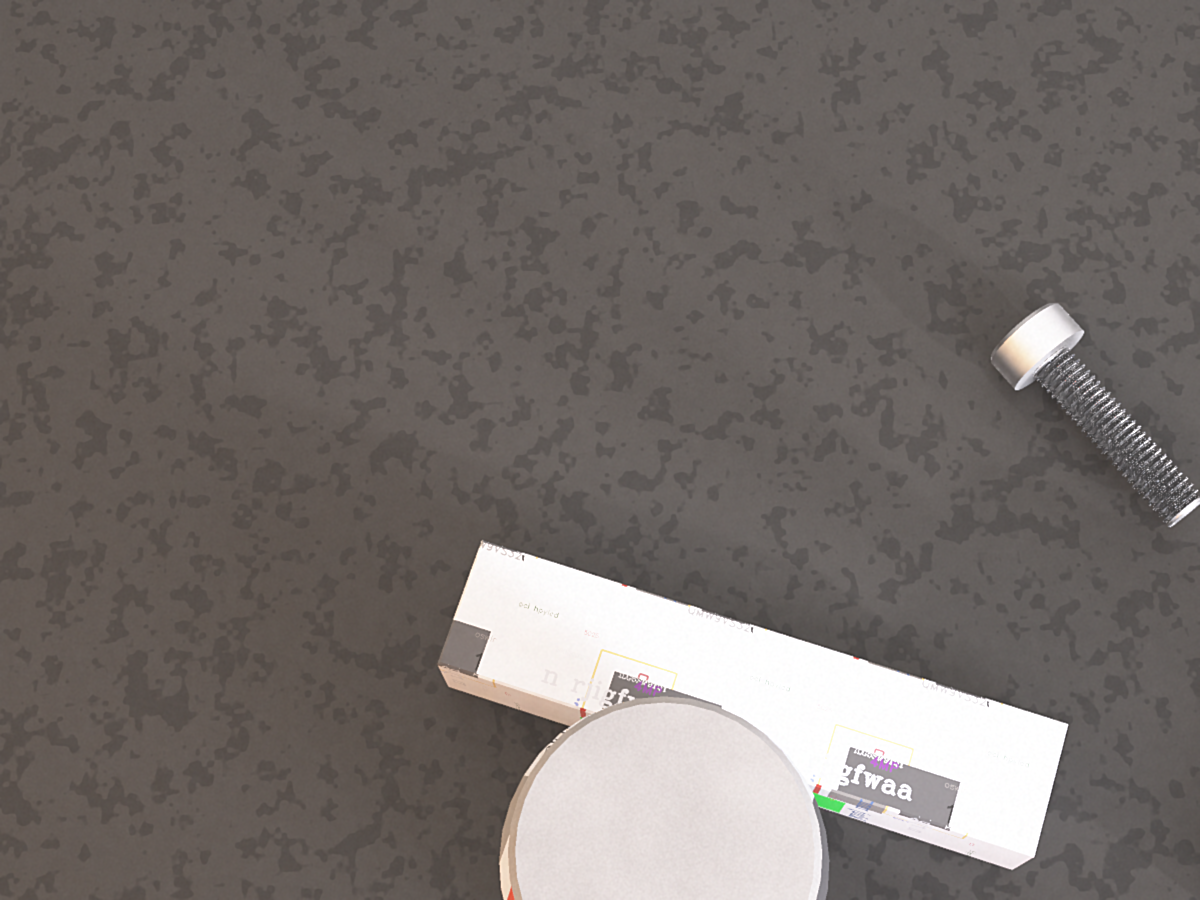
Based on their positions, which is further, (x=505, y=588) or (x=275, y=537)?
(x=275, y=537)

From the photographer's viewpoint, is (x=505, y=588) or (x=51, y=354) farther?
(x=51, y=354)

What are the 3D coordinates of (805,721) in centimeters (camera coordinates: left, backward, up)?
(-6.4, -59.7, -8.5)

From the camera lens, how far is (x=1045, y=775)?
1.937ft

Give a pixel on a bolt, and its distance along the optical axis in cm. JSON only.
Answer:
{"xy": [1090, 405], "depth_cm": 64.8}

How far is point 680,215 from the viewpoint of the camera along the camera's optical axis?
695 mm

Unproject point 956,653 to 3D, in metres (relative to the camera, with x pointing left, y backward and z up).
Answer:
(-0.120, -0.642, -0.068)

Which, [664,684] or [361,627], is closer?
[664,684]

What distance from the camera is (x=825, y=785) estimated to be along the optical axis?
23.27 inches

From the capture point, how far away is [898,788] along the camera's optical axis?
1.937ft

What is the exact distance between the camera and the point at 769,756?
48.4cm

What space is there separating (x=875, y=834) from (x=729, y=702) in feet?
0.234

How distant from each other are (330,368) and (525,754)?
0.508ft

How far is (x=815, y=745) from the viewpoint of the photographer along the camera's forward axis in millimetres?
595

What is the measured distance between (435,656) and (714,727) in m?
0.180

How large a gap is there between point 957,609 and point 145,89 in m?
0.354

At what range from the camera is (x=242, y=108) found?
2.339ft

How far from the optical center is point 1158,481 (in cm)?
63.7
